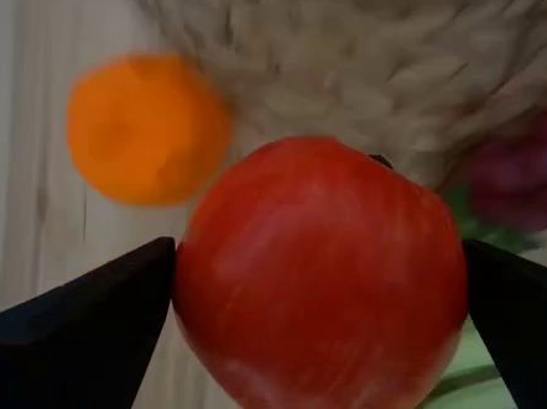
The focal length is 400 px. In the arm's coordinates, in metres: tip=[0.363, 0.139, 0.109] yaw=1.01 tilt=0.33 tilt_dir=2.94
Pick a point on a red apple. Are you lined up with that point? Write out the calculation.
Red apple: at (321, 272)
Where the gripper would land: (324, 260)
Offset right in the picture ≈ 0.000 m
Offset up in the picture ≈ 0.005 m (measured parallel to the ground, though from here the point appears below the landing spot)
Picture right, in the arm's axes = (cos(yaw), sin(yaw)) = (cos(1.01), sin(1.01)) = (0.532, 0.847)
Picture up, in the arm's axes = (-sin(yaw), cos(yaw)) = (-0.847, 0.532)
Move = offset right · picture right + offset up · picture up = 0.000 · (0.532, 0.847) + 0.005 · (-0.847, 0.532) = (-0.004, 0.003) m
Goal = tip + move = (0.363, 0.139) + (-0.004, 0.003) = (0.359, 0.142) m
Distance to move = √((-0.004)² + 0.003²) = 0.005 m
Lined up (within 0.02 m)? 0.005 < 0.02, so yes
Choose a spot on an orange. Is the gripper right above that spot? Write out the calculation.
Orange: at (146, 130)
Where the gripper would land: (324, 260)
Offset right in the picture ≈ -0.074 m
Offset up in the picture ≈ 0.042 m
Picture right, in the arm's axes = (cos(yaw), sin(yaw)) = (cos(1.01), sin(1.01)) = (0.532, 0.847)
Picture up, in the arm's axes = (-sin(yaw), cos(yaw)) = (-0.847, 0.532)
Move = offset right · picture right + offset up · picture up = -0.074 · (0.532, 0.847) + 0.042 · (-0.847, 0.532) = (-0.075, -0.040) m
Goal = tip + move = (0.363, 0.139) + (-0.075, -0.040) = (0.288, 0.099) m
Distance to move = √((-0.075)² + (-0.040)²) = 0.085 m
Lined up (within 0.02 m)? 0.085 ≥ 0.02, so no
